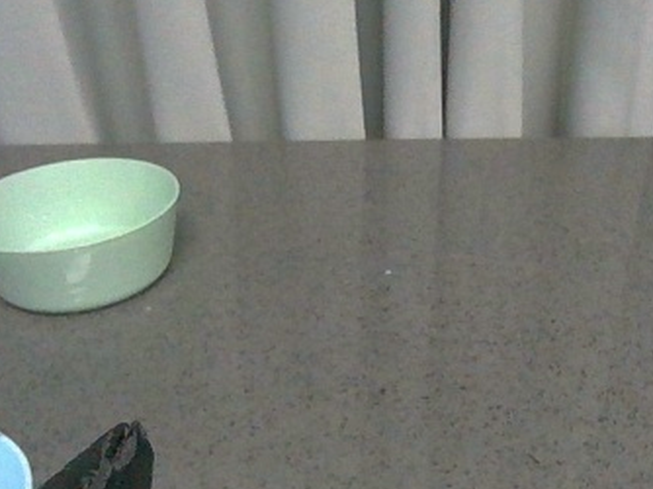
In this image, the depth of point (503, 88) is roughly 61.3 cm.
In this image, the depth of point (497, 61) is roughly 60.0 cm.
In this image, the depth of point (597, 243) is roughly 46.3 cm.
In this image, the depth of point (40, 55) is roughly 62.0 cm.
